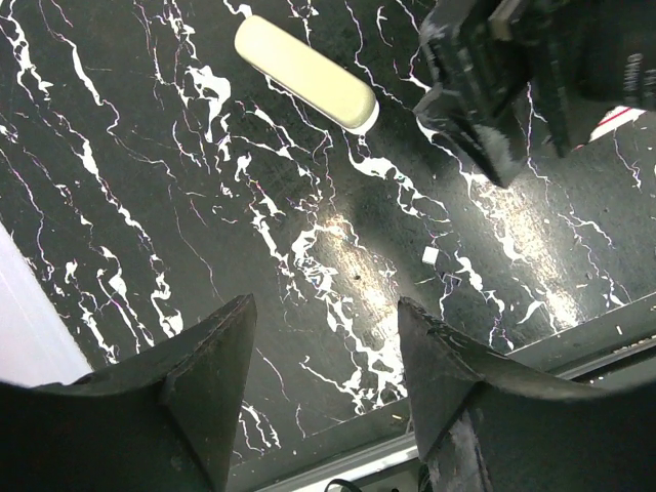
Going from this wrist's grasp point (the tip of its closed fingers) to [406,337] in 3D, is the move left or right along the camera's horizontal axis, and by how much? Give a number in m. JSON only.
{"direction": "right", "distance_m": 0.027}

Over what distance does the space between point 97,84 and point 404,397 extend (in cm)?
35.7

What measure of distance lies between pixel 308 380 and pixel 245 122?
217 mm

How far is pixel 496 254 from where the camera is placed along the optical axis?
0.295 metres

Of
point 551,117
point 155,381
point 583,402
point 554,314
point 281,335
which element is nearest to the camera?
point 583,402

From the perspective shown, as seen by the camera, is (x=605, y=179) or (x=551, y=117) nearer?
(x=551, y=117)

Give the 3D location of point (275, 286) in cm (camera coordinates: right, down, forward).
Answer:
(-4.4, 3.0, 32.8)

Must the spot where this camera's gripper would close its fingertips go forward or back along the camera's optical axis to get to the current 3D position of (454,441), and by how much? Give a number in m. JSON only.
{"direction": "back", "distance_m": 0.070}

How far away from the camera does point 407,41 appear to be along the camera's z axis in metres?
0.279

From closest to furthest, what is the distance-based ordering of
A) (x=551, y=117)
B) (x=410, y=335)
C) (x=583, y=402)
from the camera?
(x=583, y=402) < (x=410, y=335) < (x=551, y=117)

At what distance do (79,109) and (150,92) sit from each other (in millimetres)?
67

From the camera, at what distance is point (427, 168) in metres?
0.292

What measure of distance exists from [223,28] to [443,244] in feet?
0.759

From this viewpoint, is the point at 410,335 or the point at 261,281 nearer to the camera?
the point at 410,335

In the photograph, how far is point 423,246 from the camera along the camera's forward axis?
11.91 inches

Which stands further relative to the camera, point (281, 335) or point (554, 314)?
point (281, 335)

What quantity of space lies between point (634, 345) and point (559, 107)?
0.230 m

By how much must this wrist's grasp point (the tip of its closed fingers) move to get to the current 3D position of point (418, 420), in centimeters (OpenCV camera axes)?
(2.7, 2.8, -3.9)

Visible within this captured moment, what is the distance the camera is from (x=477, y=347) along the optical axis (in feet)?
0.301

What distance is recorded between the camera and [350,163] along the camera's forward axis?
0.300 meters

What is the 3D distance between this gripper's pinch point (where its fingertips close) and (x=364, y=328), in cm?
18.1

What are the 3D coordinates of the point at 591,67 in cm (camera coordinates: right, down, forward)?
(9.6, -6.7, 14.4)

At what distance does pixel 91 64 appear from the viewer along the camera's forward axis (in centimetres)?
32.0

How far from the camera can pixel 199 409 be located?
0.084 metres

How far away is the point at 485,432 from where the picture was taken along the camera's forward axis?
0.210 ft

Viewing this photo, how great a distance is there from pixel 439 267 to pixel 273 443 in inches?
8.45

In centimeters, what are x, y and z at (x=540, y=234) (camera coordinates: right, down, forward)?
(15.3, -1.1, 28.7)
